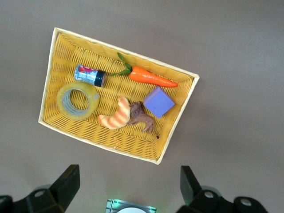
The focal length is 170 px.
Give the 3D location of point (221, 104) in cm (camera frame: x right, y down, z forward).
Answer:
(24.4, -0.7, 53.4)

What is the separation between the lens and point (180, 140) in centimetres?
57.3

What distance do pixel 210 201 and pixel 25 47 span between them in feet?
2.004

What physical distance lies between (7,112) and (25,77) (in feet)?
0.476

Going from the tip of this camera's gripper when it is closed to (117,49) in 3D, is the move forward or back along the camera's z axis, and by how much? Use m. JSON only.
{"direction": "forward", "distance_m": 0.269}

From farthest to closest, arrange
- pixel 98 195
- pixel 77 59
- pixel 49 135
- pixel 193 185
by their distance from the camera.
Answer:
pixel 98 195, pixel 49 135, pixel 77 59, pixel 193 185

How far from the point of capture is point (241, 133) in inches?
22.03

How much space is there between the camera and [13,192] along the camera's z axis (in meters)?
0.659

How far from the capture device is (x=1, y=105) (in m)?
0.561

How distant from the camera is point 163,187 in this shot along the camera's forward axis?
2.067 ft

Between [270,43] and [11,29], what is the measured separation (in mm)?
742

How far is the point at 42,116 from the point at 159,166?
0.413 m

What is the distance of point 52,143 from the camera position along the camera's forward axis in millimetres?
594

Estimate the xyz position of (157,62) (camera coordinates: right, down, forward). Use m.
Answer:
(0.036, -0.113, 0.439)

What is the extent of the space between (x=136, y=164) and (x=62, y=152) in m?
0.265

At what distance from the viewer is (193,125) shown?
556mm

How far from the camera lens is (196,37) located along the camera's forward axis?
48.3cm

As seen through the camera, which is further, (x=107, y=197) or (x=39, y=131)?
(x=107, y=197)

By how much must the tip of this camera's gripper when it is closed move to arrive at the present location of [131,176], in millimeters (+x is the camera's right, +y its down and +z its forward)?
(-30, 191, 457)

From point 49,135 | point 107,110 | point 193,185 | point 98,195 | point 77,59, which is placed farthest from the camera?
point 98,195

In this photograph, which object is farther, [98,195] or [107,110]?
[98,195]

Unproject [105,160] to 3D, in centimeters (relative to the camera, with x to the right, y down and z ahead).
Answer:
(-13.3, 19.0, 60.6)

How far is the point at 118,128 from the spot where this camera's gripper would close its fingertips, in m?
0.379

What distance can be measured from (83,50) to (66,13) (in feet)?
0.361

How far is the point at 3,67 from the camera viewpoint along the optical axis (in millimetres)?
524

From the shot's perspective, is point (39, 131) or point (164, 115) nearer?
point (164, 115)

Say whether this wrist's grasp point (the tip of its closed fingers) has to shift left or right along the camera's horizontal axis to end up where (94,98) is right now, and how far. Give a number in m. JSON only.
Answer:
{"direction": "left", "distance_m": 0.130}
